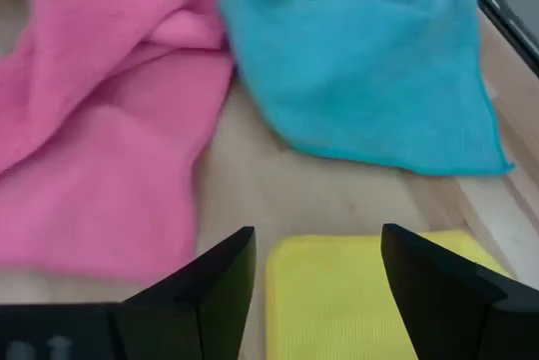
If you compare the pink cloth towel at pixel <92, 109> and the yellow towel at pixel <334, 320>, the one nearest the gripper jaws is the yellow towel.
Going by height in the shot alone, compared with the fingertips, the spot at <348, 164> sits higher.
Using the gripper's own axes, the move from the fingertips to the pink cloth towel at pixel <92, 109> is 12.7 cm left, 3.2 cm up and 9.9 cm forward.
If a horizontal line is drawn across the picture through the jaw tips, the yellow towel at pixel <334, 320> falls below it.
